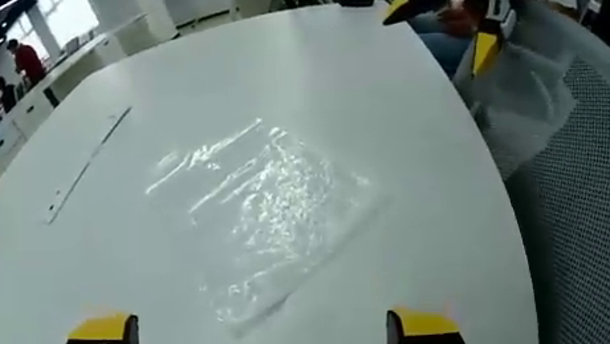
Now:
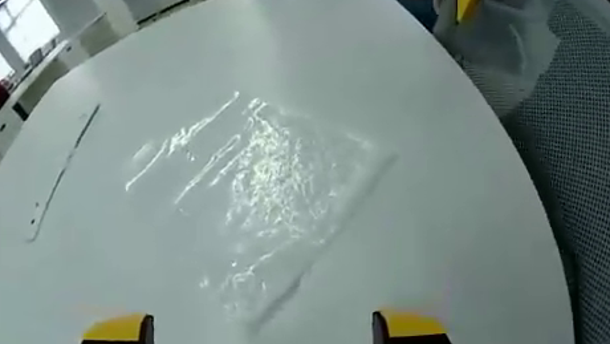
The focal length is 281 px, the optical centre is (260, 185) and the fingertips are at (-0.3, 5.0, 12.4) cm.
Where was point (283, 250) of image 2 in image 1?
[277, 269]
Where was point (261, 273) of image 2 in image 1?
[254, 287]
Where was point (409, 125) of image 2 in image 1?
[410, 170]
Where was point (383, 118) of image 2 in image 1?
[388, 160]
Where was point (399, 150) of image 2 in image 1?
[398, 193]
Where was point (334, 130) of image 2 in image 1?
[341, 167]
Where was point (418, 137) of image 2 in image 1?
[417, 182]
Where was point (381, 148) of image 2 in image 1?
[381, 188]
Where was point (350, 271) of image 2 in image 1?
[333, 296]
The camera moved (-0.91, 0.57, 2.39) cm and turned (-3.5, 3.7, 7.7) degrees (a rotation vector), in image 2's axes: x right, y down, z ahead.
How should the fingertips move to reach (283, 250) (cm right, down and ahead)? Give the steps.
Match in image 1: (277, 269)
Lens distortion: small
With the camera's turn undone = (277, 269) rotated by (3.5, -3.7, -7.7) degrees = (269, 249)
Shift in x = 269 - 283 = -14 px
Pixels from centre = 269 - 260 = 9 px
Depth = (focal length · move right - pixels from centre · move ahead) / shift = (281 · (-0.91) - 9 · 2.39) / (-14) = (-255.71 - 21.51) / (-14) = -277.22 / (-14) = 19.8 cm
Right of the camera = (x - centre x) · depth / focal length = (283 - 260) · 19.8 / 281 = 1.6 cm
Down from the camera = (y - centre y) · depth / focal length = (250 - 185) · 19.8 / 281 = 4.6 cm
Offset = (right, down, depth) - fingertips = (1.6, 4.6, 19.8) - (-0.3, 5.0, 12.4) = (1.9, -0.4, 7.4) cm
Between the fingers? no
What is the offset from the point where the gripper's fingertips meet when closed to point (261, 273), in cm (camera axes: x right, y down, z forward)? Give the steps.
Match in image 1: (254, 287)
Lens distortion: small
With the camera's turn undone = (254, 287) rotated by (3.5, -3.7, -7.7) degrees = (249, 269)
Shift in x = 249 - 261 = -12 px
Pixels from centre = 249 - 260 = -11 px
Depth = (focal length · move right - pixels from centre · move ahead) / shift = (281 · (-0.91) - (-11) · 2.39) / (-12) = (-255.71 - (-26.29)) / (-12) = -229.42 / (-12) = 19.1 cm
Right of the camera ≈ 0.1 cm
Down from the camera ≈ 6.2 cm
Offset = (right, down, depth) - fingertips = (0.1, 6.2, 19.1) - (-0.3, 5.0, 12.4) = (0.4, 1.2, 6.7) cm
Between the fingers? no
